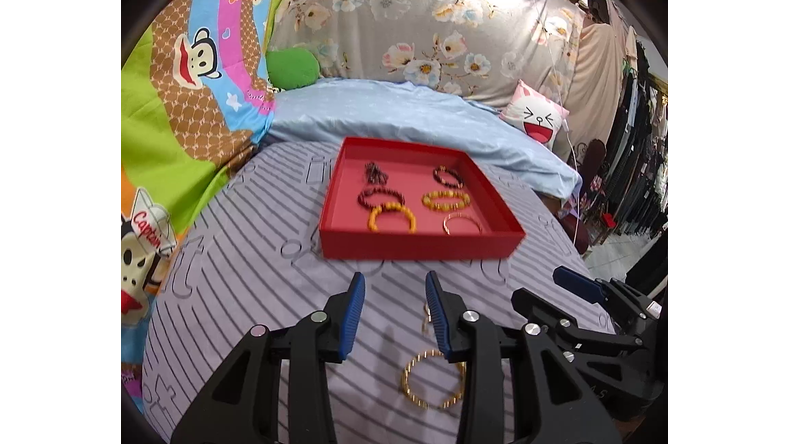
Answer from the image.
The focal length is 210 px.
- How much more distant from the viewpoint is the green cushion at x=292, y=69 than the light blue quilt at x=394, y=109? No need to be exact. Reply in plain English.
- The additional distance from the camera to the green cushion at x=292, y=69, beyond the light blue quilt at x=394, y=109, is 12 cm.
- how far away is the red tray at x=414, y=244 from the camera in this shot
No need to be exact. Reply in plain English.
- The red tray at x=414, y=244 sits 21 cm from the camera.
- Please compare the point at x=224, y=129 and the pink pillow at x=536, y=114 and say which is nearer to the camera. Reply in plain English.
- The nearer to the camera, of the point at x=224, y=129 and the pink pillow at x=536, y=114, is the point at x=224, y=129.
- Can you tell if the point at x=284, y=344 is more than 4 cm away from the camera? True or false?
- true
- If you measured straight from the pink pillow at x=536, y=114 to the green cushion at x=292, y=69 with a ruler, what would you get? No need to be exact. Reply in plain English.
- Straight-line distance, the pink pillow at x=536, y=114 to the green cushion at x=292, y=69: 134 cm.
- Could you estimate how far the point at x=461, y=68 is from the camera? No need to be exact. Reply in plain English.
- Looking through the camera, the point at x=461, y=68 is about 97 cm away.
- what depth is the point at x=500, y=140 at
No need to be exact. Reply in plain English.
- The image puts the point at x=500, y=140 at a depth of 63 cm.
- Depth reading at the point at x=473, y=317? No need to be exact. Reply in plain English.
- The distance from the camera to the point at x=473, y=317 is 7 cm.
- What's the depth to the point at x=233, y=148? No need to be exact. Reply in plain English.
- The depth of the point at x=233, y=148 is 32 cm.
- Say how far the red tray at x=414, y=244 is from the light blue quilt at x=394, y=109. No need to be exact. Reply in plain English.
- Between the red tray at x=414, y=244 and the light blue quilt at x=394, y=109, the distance is 58 cm.
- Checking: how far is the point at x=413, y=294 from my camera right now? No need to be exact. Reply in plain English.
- From the lens, the point at x=413, y=294 is about 21 cm away.
